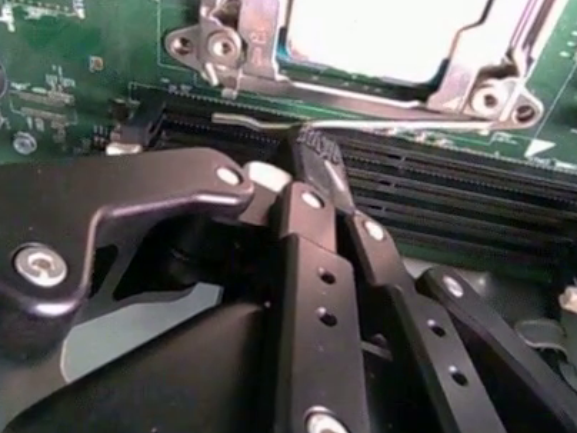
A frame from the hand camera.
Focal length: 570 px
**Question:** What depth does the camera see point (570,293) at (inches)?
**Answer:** 6.9in.

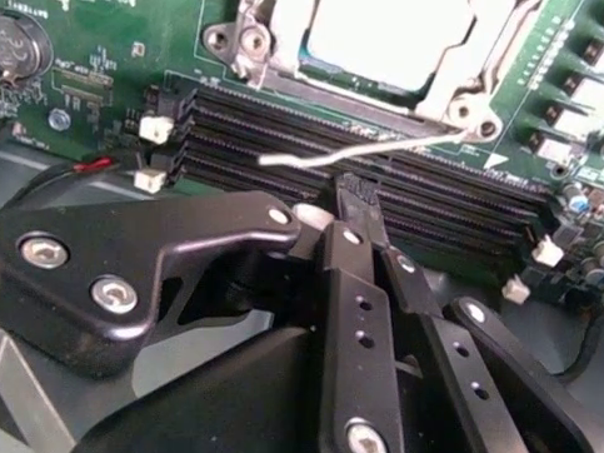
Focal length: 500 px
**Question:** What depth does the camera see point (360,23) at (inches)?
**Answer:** 5.7in.

